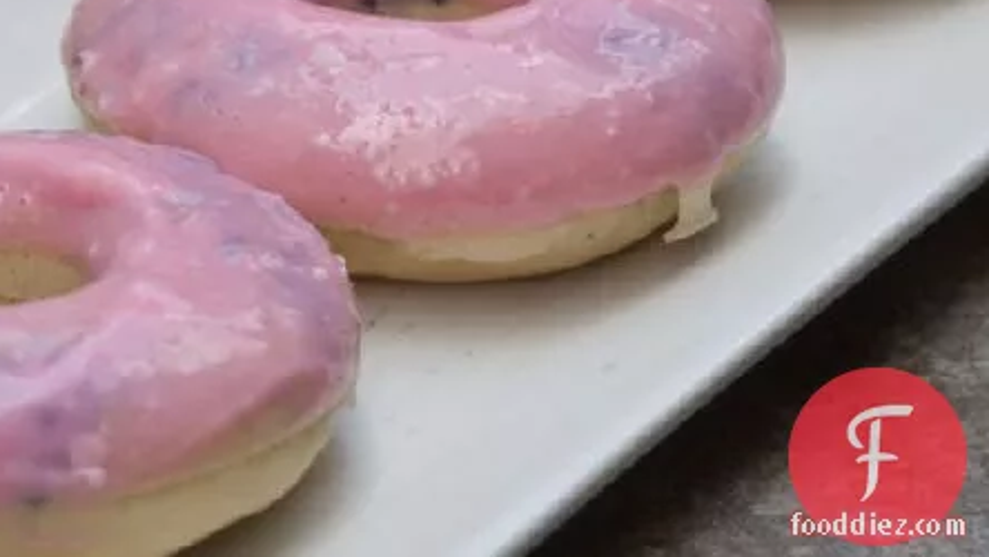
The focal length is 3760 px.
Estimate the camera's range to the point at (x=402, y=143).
418 mm

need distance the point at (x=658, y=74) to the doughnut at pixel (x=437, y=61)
26 mm

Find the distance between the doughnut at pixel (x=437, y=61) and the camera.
422 mm

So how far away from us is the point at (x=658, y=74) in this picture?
426 mm

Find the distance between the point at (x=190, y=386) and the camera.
377 mm

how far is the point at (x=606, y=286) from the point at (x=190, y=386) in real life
68 mm

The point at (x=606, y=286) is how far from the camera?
426 mm

